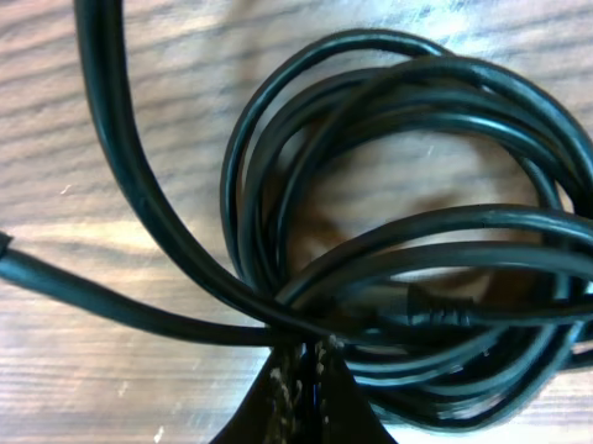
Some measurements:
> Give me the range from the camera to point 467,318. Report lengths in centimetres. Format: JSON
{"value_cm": 10}
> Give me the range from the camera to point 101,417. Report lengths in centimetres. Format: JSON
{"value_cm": 15}
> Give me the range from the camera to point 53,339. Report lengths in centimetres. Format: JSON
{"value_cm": 14}
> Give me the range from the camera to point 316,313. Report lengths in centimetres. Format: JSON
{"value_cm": 10}
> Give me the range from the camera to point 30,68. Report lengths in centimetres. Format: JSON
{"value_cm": 12}
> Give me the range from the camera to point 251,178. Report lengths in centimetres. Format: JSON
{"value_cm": 11}
